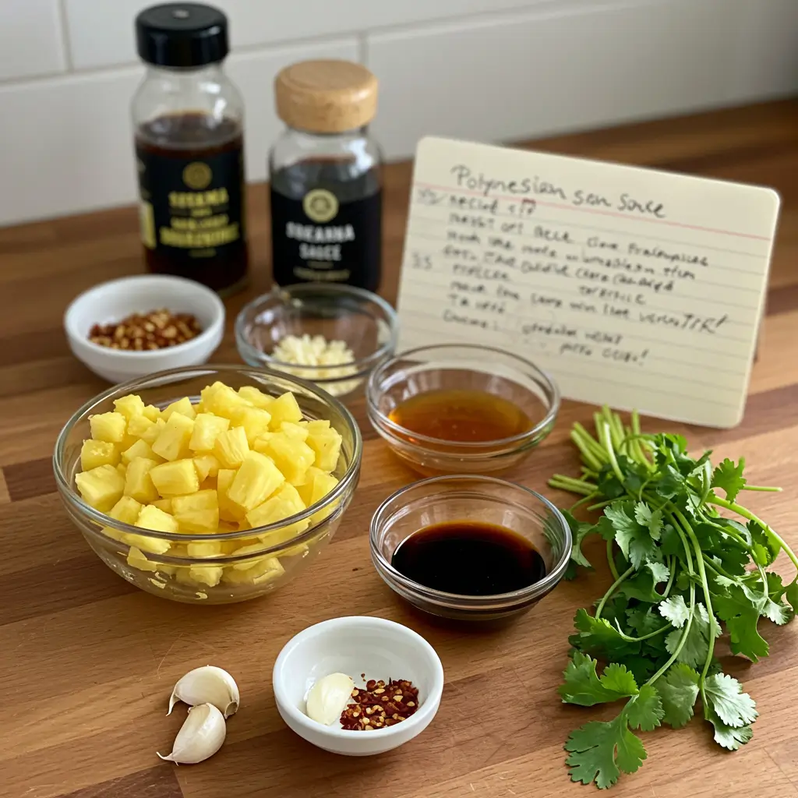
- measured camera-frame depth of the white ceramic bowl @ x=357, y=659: 641mm
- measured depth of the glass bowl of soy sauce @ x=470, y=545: 682mm
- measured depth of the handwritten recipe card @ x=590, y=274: 783mm
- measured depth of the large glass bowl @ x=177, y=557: 636mm
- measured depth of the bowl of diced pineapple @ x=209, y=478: 657mm
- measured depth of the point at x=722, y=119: 1078mm
